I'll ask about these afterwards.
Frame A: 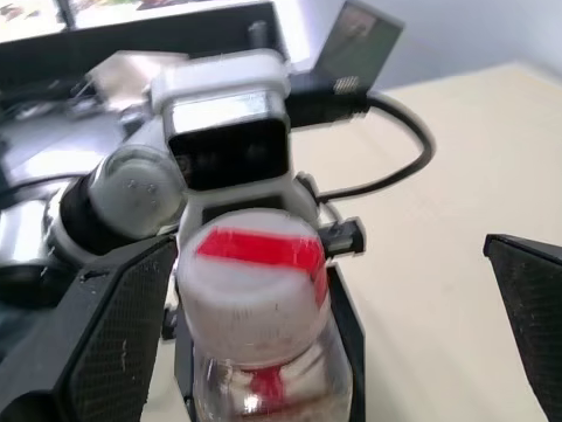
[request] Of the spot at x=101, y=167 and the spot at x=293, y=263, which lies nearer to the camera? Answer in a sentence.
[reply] Of the spot at x=101, y=167 and the spot at x=293, y=263, nearest the camera position is the spot at x=293, y=263.
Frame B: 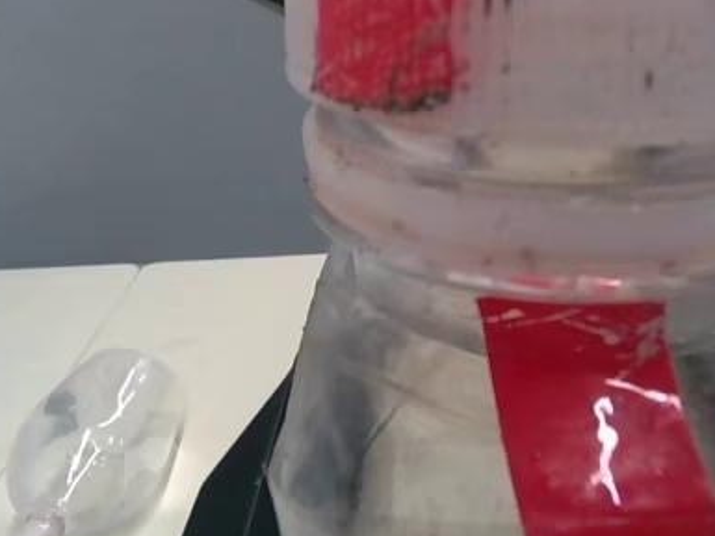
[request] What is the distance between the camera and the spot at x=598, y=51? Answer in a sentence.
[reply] The spot at x=598, y=51 has a depth from the camera of 0.06 m.
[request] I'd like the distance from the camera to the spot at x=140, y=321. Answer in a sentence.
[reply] The spot at x=140, y=321 sits 0.54 m from the camera.
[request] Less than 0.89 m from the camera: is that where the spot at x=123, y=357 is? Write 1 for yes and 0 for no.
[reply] 1
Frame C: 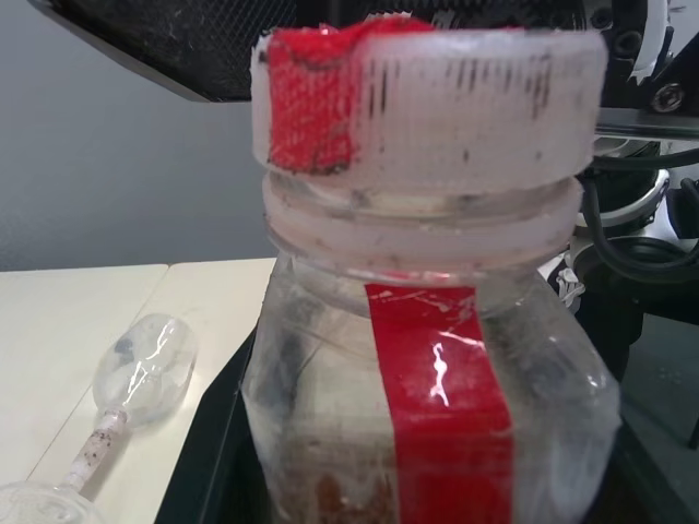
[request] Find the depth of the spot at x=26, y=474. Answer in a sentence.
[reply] The camera sees the spot at x=26, y=474 at a depth of 0.33 m.
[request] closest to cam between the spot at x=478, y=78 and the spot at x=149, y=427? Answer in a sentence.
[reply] Measured from the camera, the closer of the spot at x=478, y=78 and the spot at x=149, y=427 is the spot at x=478, y=78.
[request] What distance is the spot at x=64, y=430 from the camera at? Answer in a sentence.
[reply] The camera sees the spot at x=64, y=430 at a depth of 0.36 m.
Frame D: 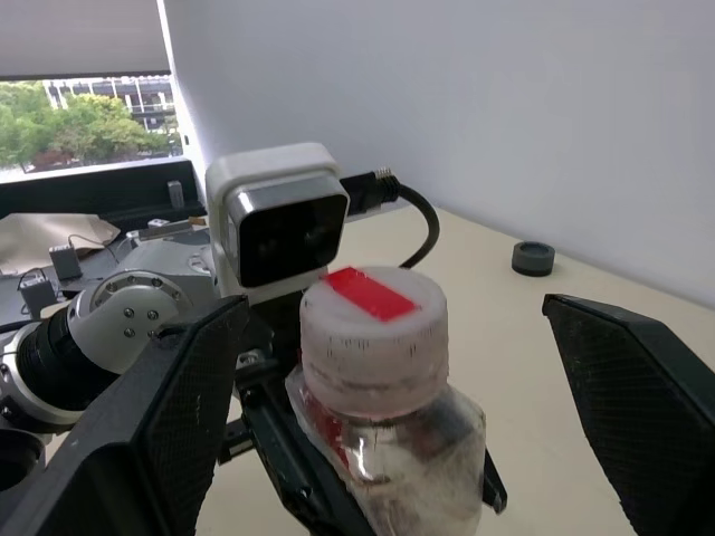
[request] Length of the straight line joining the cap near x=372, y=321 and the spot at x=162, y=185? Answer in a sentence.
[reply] The straight-line distance between the cap near x=372, y=321 and the spot at x=162, y=185 is 1.43 m.
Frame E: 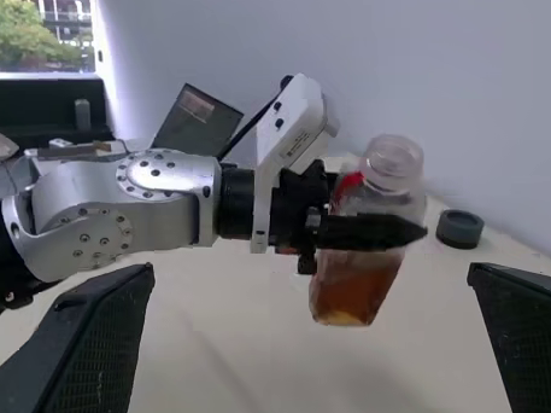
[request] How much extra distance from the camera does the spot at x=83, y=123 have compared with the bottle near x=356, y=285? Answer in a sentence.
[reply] In this image, the spot at x=83, y=123 is behind the bottle near x=356, y=285 by roughly 1.03 m.
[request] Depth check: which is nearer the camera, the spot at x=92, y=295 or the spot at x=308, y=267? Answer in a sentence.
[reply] Of the spot at x=92, y=295 and the spot at x=308, y=267, the one in front from the camera's view is the spot at x=92, y=295.
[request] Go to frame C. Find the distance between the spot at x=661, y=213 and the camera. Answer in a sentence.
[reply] The spot at x=661, y=213 appears at a camera distance of 0.26 m.
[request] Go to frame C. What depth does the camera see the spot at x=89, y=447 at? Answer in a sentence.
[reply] Along the camera's viewing axis, the spot at x=89, y=447 is 0.28 m out.
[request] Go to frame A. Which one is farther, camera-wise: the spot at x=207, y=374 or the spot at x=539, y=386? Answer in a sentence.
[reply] Measured from the camera, the farther of the spot at x=207, y=374 and the spot at x=539, y=386 is the spot at x=207, y=374.
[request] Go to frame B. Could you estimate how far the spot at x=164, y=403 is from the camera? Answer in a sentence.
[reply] Along the camera's viewing axis, the spot at x=164, y=403 is 0.38 m out.
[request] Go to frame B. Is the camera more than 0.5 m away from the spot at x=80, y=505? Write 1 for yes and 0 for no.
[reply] 0
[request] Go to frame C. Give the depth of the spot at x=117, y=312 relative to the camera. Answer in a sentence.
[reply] From the lens, the spot at x=117, y=312 is about 0.51 m away.
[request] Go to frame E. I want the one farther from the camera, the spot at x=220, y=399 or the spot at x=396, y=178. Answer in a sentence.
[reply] Comparing the spot at x=396, y=178 and the spot at x=220, y=399, the more distant object is the spot at x=220, y=399.
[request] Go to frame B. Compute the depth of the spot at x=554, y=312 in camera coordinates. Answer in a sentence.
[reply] Looking through the camera, the spot at x=554, y=312 is about 0.06 m away.
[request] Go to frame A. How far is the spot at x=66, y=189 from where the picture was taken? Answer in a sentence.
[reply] Looking through the camera, the spot at x=66, y=189 is about 0.29 m away.
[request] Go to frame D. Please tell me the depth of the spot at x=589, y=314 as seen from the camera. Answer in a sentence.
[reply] The distance between the camera and the spot at x=589, y=314 comes out to 0.09 m.
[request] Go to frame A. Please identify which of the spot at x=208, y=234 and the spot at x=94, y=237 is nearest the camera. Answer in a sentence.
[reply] Between the spot at x=208, y=234 and the spot at x=94, y=237, the one closer to the camera is the spot at x=208, y=234.
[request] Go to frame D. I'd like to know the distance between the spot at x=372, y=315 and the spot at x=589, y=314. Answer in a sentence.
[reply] The segment joining the spot at x=372, y=315 and the spot at x=589, y=314 has a length of 0.04 m.
